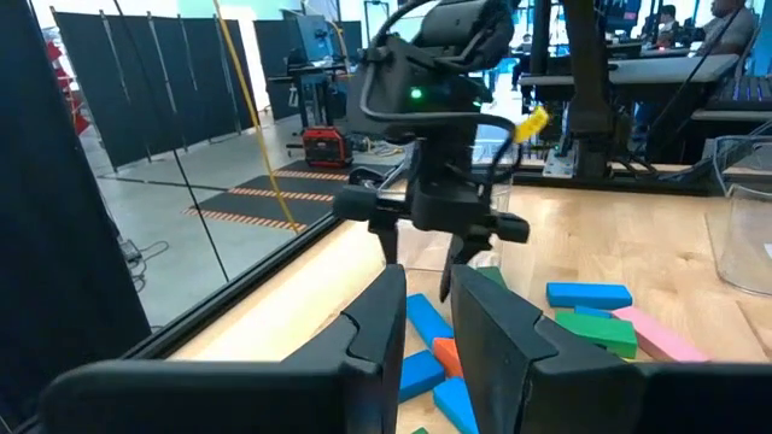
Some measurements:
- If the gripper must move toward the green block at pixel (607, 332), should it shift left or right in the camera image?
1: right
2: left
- 1
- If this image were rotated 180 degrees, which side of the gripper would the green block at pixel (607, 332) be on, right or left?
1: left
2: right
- 1
